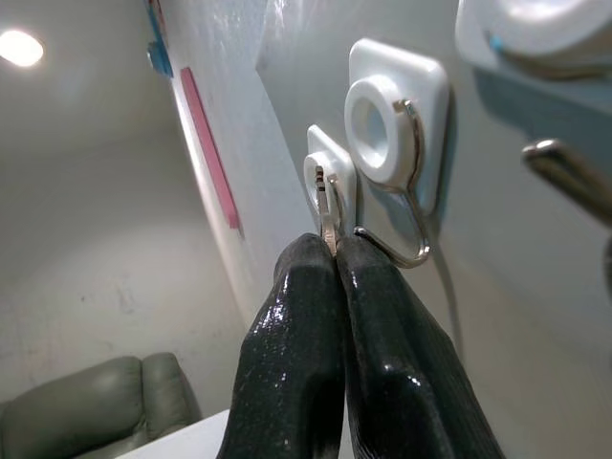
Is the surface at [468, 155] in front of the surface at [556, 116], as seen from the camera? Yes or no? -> no
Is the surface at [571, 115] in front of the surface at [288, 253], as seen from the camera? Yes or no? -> yes
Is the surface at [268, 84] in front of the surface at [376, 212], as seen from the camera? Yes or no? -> no
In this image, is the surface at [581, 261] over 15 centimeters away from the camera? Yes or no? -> no
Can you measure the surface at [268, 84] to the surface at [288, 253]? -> roughly 15.9 centimeters
